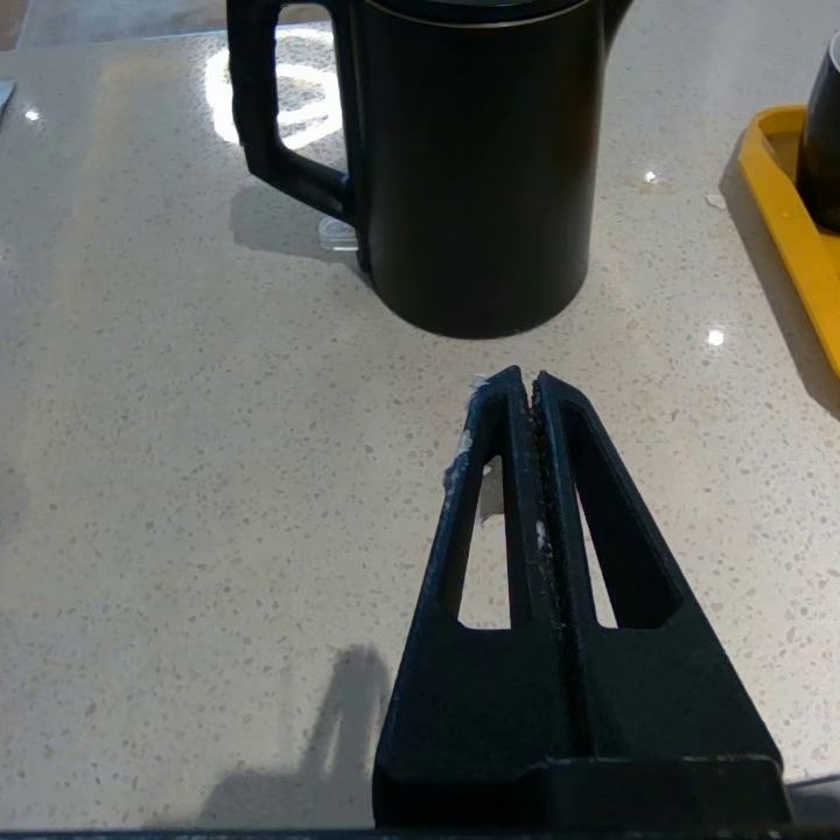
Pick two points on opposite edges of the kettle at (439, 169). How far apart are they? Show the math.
True size ~ 17.7 cm
Edges: (249, 169), (595, 169)
Size in the image = 595 - 249 = 346 px
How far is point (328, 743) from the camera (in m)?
0.31
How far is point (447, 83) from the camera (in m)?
0.30
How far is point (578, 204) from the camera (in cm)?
37.9
